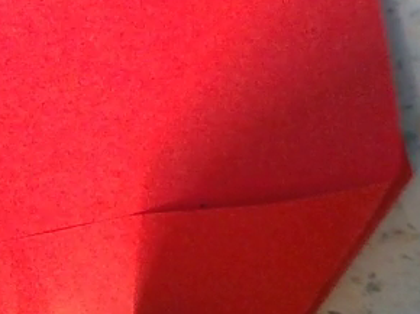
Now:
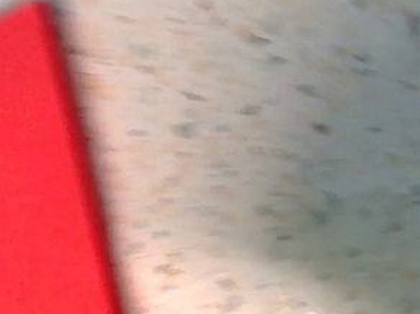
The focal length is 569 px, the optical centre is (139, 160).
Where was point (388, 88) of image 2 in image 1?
out of view
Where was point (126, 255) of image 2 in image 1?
out of view
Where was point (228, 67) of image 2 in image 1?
out of view
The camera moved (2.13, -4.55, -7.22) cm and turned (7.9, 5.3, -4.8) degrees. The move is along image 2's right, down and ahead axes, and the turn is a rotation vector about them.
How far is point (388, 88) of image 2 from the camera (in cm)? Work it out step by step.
In image 1: out of view, so can't triangulate
Depth by eye ~ 9.6 cm
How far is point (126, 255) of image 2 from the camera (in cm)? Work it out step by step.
In image 1: out of view, so can't triangulate
Depth by eye ~ 13.1 cm
